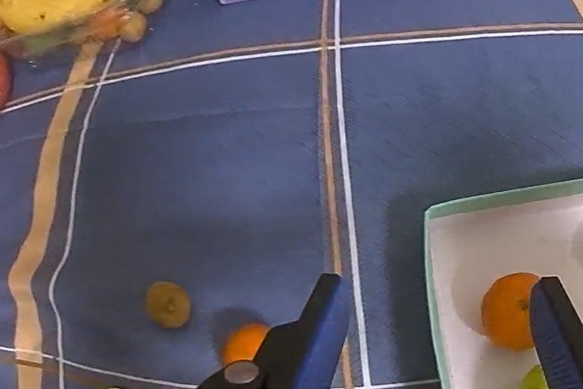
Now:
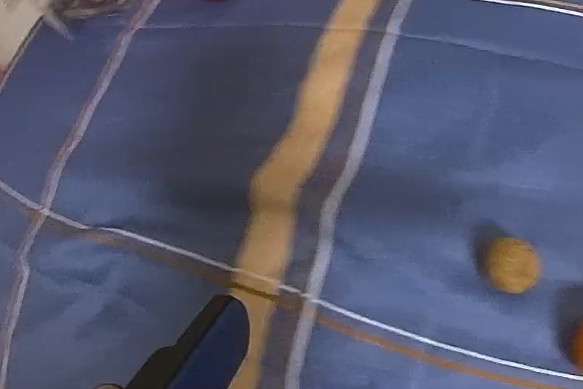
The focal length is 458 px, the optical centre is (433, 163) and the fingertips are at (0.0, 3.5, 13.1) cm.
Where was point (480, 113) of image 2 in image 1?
[149, 179]
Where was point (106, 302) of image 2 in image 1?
out of view
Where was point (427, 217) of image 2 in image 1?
[117, 280]
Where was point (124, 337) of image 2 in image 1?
out of view
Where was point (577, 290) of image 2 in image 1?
[228, 313]
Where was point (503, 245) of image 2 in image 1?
[156, 290]
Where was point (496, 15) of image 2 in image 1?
[158, 85]
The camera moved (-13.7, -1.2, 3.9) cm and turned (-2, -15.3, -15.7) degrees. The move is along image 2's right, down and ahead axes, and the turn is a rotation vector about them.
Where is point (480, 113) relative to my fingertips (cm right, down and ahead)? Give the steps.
Match in image 1: (149, 179)
Lens distortion: too large to triangulate
Depth ≈ 26.0 cm
Right of the camera = (x - centre x) × depth / focal length = (480 - 433) × 26.0 / 458 = 2.7 cm
Down from the camera = (y - centre y) × depth / focal length = (113 - 163) × 26.0 / 458 = -2.8 cm
From the fingertips = (right, down, depth) - fingertips = (2.7, -2.8, 26.0) - (0.0, 3.5, 13.1) = (2.7, -6.3, 12.9) cm
Would the fingertips close on that exact spot? no
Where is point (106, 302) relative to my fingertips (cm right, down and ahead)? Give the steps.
Match in image 1: out of view, so can't triangulate
Depth ≈ 21.9 cm
Right of the camera ≈ -20.1 cm
Down from the camera ≈ 8.5 cm
From the fingertips = (right, down, depth) - fingertips = (-20.1, 8.5, 21.9) - (0.0, 3.5, 13.1) = (-20.1, 5.0, 8.8) cm
Would the fingertips close on that exact spot? no
